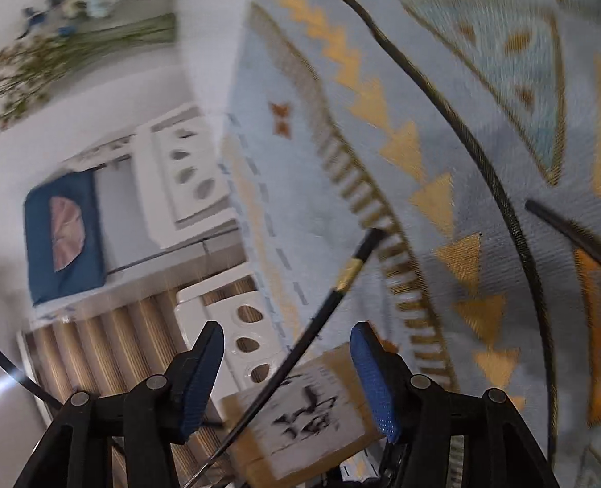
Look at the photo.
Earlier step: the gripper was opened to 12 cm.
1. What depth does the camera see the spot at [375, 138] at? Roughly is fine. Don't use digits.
Thirteen centimetres.
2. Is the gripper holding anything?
It's not clear, but a thin dark stick runs between its open fingers.
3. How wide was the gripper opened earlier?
12 cm
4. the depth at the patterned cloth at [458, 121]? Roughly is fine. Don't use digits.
Eight centimetres.
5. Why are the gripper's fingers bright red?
They aren't red; the fingers are dark blue and black.
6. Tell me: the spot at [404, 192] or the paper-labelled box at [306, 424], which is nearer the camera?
The spot at [404, 192].
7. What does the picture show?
A tilted view from a gripper camera shows a patterned cloth, a thin dark stick with a gold band, a box with a white label, and pale chairs in the background.
